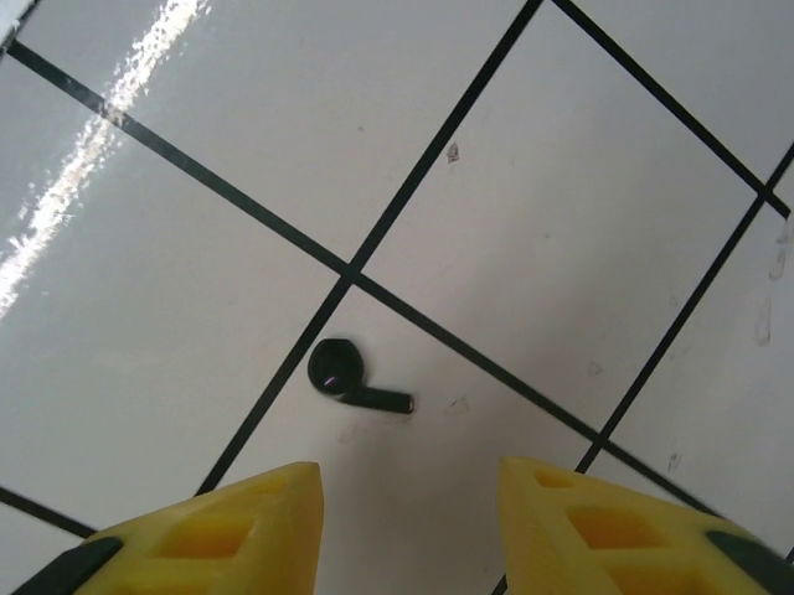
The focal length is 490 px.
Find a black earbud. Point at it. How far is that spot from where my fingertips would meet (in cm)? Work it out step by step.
Where the fingertips would meet: at (407, 483), depth: about 9.3 cm
Black earbud: at (335, 360), depth: about 13.6 cm
Forward = object depth - fingertip depth = 13.6 - 9.3 = 4.3 cm
Right of the fingertips: about -1.9 cm
Down from the fingertips: about -1.8 cm
Total distance = sqrt(forward^2 + right^2 + down^2) = sqrt(4.3^2 + (-1.9)^2 + (-1.8)^2) = 5.0 cm
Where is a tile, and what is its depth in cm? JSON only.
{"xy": [412, 526], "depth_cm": 15.3}
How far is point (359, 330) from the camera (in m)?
0.141
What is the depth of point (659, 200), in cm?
15.5
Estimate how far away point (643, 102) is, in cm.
14.9
